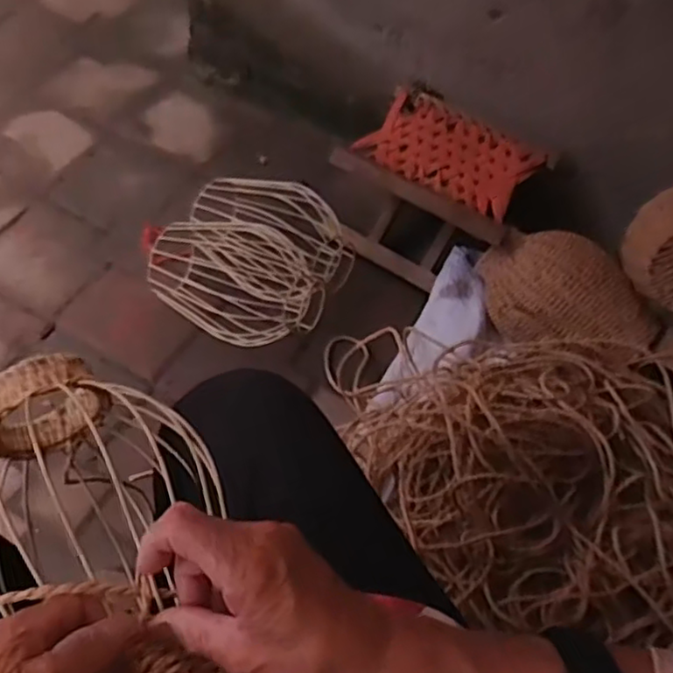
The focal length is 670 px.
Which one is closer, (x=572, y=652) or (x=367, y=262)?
(x=572, y=652)

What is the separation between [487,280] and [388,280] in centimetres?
16.9

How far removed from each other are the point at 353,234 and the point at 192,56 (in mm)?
551

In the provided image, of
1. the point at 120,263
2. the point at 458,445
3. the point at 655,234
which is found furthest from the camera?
the point at 120,263

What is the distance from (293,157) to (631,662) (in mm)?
1127

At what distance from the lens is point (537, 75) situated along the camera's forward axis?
3.563 ft

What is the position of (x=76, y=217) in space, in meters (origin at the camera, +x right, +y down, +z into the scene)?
(-0.467, -0.211, 1.177)

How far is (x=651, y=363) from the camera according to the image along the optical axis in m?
0.955

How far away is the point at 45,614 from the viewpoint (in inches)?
11.53

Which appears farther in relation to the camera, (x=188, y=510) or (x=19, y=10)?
(x=19, y=10)

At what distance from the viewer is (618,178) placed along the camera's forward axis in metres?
1.110

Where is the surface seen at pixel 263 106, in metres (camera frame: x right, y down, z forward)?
(-0.154, -0.465, 1.405)

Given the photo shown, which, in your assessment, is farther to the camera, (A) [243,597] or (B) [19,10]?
(B) [19,10]

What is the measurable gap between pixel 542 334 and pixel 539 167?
27.1 centimetres

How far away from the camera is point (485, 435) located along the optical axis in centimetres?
75.3

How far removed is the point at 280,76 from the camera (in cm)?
132.6

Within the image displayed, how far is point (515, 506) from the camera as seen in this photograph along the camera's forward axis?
0.797 meters

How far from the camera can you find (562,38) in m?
1.015

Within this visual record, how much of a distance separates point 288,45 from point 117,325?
0.624m

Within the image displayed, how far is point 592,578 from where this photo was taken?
767 mm

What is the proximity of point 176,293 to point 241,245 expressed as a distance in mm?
130

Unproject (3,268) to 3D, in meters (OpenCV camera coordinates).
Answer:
(-0.567, -0.115, 1.095)

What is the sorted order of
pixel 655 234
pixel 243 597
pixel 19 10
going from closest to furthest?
1. pixel 243 597
2. pixel 655 234
3. pixel 19 10
